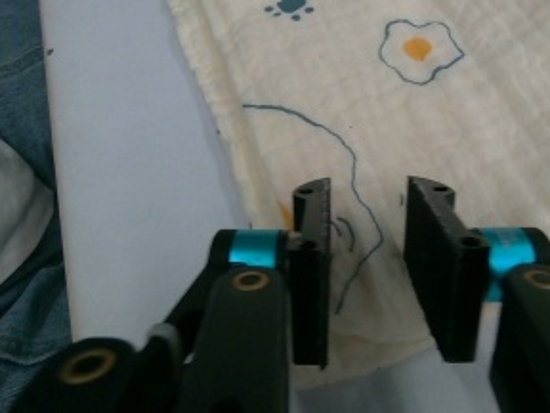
(1) Checking: how far is the spot at 424,385 from the spot at 317,146?
A) 10.7 cm
B) 7.1 cm
Solution: B) 7.1 cm
(2) the spot at 109,43 vs the spot at 424,385, which is further away
A) the spot at 109,43
B) the spot at 424,385
Solution: A) the spot at 109,43
(3) how far away is the spot at 317,146 from the camera in this shot
A) 12.5 cm
B) 50.8 cm
C) 25.2 cm
Solution: A) 12.5 cm
(4) What's the distance from my viewpoint to the spot at 434,230?
A) 3.6 cm
B) 7.6 cm
Solution: B) 7.6 cm
(5) Find the distance between the spot at 434,230 and the spot at 109,43.
A) 14.4 cm
B) 6.7 cm
C) 3.1 cm
D) 1.5 cm
Solution: A) 14.4 cm
(6) is the spot at 421,276 nearer to camera compared to the spot at 361,123
A) No
B) Yes
Solution: B) Yes
(7) depth from camera for the spot at 197,144
A) 25.9 cm
B) 13.4 cm
Solution: B) 13.4 cm
(8) need distance the spot at 361,123 to the spot at 197,144
A) 7.3 cm
B) 5.2 cm
C) 2.6 cm
D) 3.7 cm
Solution: B) 5.2 cm
